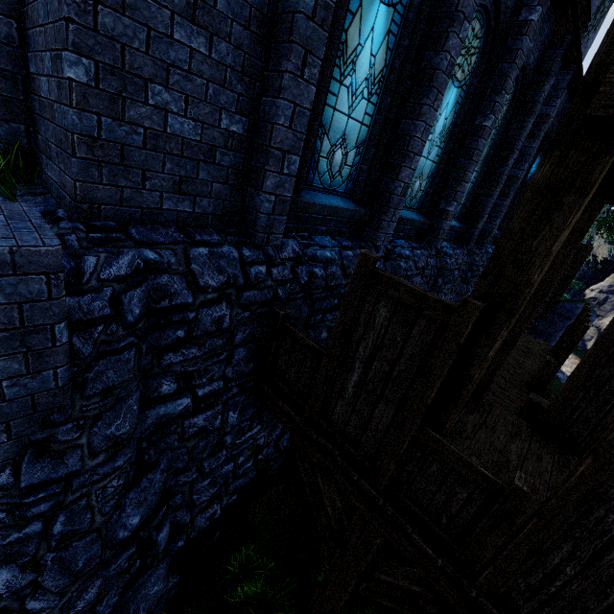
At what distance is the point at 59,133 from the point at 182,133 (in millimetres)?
1073

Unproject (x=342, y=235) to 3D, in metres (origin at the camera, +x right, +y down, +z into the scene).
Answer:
(0.68, -1.36, 5.84)

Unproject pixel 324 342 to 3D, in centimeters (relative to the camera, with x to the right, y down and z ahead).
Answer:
(33, 66, 566)

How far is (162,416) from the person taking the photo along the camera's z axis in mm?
3404

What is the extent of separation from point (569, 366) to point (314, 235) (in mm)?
28898

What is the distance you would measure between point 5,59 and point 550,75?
11.8 meters

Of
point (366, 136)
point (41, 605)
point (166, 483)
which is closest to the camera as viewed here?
point (41, 605)

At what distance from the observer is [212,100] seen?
10.4 ft

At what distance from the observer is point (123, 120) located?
2.74 metres

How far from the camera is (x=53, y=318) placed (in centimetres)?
209

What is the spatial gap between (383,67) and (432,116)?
4.05 ft

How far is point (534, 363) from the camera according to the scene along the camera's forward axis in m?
10.4

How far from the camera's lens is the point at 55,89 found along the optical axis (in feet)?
8.87

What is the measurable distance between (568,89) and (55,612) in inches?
628

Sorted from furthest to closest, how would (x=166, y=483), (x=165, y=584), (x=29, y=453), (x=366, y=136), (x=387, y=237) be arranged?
1. (x=387, y=237)
2. (x=366, y=136)
3. (x=165, y=584)
4. (x=166, y=483)
5. (x=29, y=453)

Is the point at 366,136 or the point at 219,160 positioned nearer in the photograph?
the point at 219,160

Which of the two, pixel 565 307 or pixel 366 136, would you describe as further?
pixel 565 307

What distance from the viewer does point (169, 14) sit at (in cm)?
263

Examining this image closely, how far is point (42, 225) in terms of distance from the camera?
214cm

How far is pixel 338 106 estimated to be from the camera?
443 cm

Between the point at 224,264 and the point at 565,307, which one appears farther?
the point at 565,307

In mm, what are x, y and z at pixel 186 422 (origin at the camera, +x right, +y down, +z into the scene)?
(-1464, 1405, 3732)

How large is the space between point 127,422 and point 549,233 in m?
3.76
